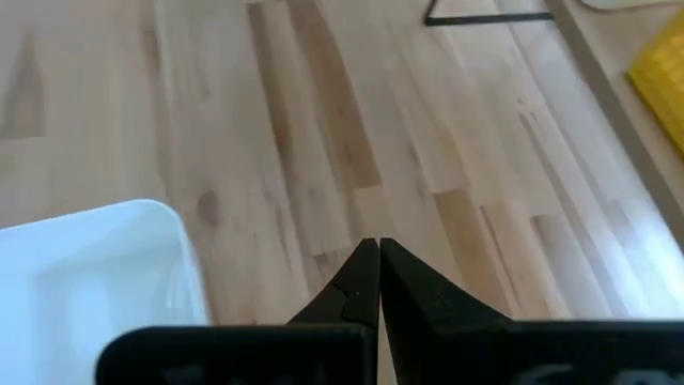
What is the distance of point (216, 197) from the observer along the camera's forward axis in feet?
0.962

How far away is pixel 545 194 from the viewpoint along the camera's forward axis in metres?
0.356

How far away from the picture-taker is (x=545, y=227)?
342mm

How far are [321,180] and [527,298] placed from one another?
0.705ft

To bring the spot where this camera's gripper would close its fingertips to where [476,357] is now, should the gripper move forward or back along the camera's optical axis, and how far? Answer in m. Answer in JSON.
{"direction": "back", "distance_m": 0.065}

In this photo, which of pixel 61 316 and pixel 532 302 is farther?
pixel 532 302

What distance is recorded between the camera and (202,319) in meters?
0.259

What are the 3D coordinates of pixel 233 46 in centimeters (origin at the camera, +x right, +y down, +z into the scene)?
(-11.8, -14.9, 34.9)

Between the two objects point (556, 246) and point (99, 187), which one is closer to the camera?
point (99, 187)

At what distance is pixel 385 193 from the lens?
1.060 feet

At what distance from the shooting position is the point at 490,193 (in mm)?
344

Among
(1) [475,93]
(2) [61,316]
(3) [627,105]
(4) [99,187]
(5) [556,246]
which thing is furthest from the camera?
(1) [475,93]

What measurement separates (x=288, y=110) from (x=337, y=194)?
96 mm

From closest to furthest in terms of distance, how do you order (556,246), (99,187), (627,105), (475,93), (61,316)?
(627,105) < (61,316) < (99,187) < (556,246) < (475,93)

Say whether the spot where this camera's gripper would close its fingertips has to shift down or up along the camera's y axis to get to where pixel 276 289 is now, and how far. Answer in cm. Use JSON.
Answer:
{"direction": "down", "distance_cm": 5.7}

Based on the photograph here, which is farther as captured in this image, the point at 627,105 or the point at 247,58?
the point at 247,58

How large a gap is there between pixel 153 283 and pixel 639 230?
18.33 inches

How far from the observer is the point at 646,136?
20.2 cm

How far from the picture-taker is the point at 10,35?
309mm

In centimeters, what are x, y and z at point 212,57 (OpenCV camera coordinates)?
(-13.6, -13.5, 34.0)

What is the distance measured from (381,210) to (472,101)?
171 millimetres

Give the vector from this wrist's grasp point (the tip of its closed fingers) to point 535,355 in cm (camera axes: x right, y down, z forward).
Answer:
(0.8, -0.2, -7.4)

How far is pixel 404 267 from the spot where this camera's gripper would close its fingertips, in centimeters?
2.7

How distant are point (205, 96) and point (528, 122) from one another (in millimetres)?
340

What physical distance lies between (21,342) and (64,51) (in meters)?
0.247

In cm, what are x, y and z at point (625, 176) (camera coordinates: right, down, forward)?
(30.7, -1.9, 38.4)

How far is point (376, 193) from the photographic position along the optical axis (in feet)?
1.054
